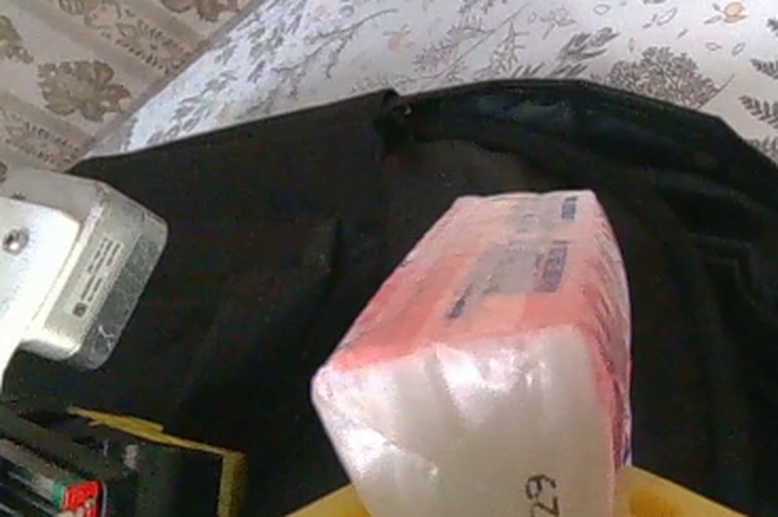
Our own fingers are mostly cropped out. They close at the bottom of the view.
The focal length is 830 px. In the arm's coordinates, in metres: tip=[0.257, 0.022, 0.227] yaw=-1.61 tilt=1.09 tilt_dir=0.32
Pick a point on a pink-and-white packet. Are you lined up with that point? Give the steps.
Pink-and-white packet: at (486, 369)
Where the gripper would land if lowered straight down: (502, 513)
Error right in the picture: about 0.018 m
Error up in the picture: about 0.005 m
Picture right, in the arm's axes = (cos(yaw), sin(yaw)) = (cos(-1.61), sin(-1.61)) = (-0.039, -0.999)
Picture up, in the arm's axes = (-sin(yaw), cos(yaw)) = (0.999, -0.039)
Move = error right * picture right + error up * picture up = 0.018 * (-0.039, -0.999) + 0.005 * (0.999, -0.039) = (0.004, -0.018) m
Target = tip + move = (0.257, 0.022) + (0.004, -0.018) = (0.261, 0.004) m
Distance to move = sqrt(0.004^2 + (-0.018)^2) = 0.018 m
Lined up (within 0.02 m)? 0.018 < 0.02, so yes
